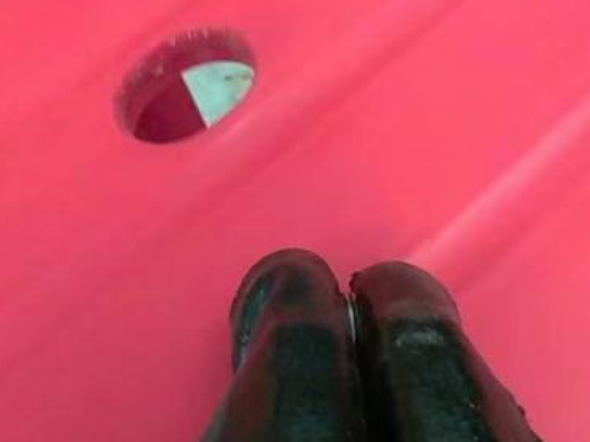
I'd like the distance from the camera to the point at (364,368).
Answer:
Approximately 6.9 centimetres.
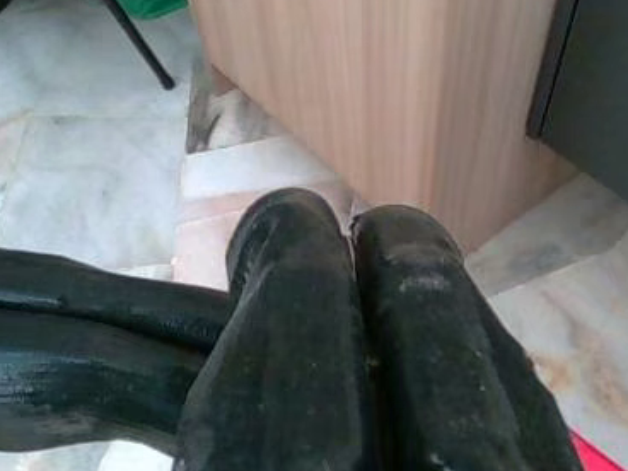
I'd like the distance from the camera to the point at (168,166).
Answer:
Approximately 114.1 centimetres.
